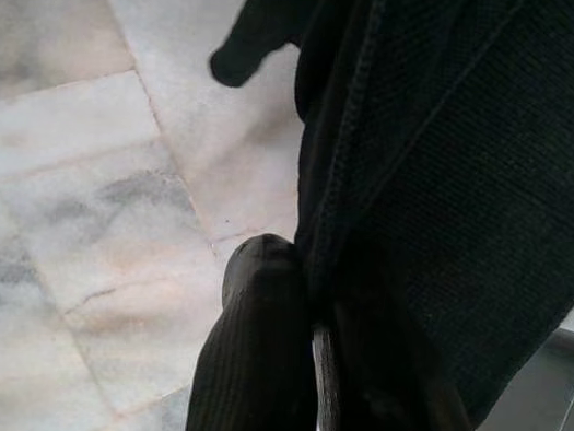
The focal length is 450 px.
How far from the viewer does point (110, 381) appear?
2.247 ft

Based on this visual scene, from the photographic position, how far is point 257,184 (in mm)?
675

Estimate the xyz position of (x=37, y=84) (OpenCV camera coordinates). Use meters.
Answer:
(-0.377, -0.198, 0.654)

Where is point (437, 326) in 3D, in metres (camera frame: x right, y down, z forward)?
(0.032, 0.024, 0.094)

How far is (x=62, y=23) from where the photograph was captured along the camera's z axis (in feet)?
2.132

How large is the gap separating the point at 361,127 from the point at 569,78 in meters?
0.043

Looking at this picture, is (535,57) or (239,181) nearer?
(535,57)

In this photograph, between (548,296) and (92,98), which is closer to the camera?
(548,296)

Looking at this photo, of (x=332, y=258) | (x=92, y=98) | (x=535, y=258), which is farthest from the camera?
(x=92, y=98)

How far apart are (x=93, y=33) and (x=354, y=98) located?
70.8 cm

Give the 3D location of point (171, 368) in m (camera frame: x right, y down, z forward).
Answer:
(-0.184, 0.243, 0.687)

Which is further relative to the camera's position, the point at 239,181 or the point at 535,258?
the point at 239,181

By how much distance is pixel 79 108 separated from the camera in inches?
25.93

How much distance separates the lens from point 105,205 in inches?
26.28

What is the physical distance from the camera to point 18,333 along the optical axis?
674 millimetres

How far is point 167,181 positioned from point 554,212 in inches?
24.64

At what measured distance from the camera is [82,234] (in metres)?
0.668

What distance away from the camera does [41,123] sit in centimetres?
65.8

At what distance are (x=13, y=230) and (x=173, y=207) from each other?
0.827ft

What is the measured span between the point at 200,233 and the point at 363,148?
0.625m

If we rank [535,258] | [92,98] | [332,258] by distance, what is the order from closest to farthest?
[332,258] < [535,258] < [92,98]

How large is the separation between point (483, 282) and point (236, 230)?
0.596m

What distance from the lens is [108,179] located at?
66.6 centimetres
